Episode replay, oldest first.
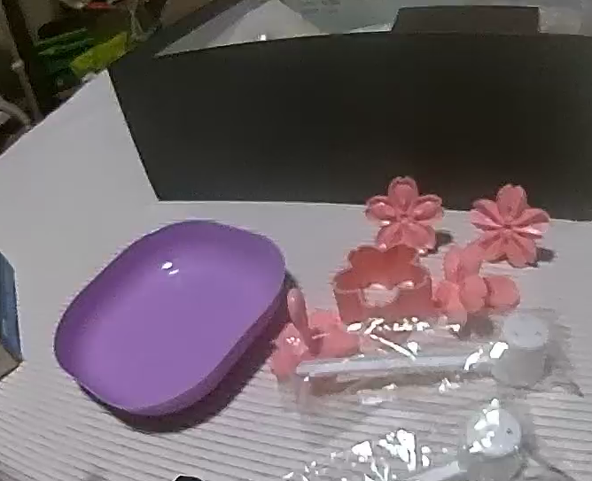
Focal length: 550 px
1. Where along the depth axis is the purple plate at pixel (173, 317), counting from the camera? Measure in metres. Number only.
0.309
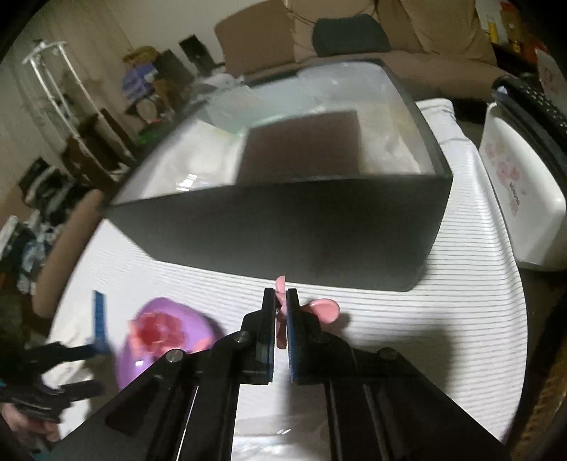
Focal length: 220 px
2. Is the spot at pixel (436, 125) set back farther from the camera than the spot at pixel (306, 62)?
No
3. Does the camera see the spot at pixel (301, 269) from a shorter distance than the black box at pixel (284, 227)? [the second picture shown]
No
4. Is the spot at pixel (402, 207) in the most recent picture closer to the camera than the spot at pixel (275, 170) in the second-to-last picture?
Yes
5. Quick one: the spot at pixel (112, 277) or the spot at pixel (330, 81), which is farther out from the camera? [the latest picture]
spot at pixel (112, 277)
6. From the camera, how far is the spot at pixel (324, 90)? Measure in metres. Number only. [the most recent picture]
0.260
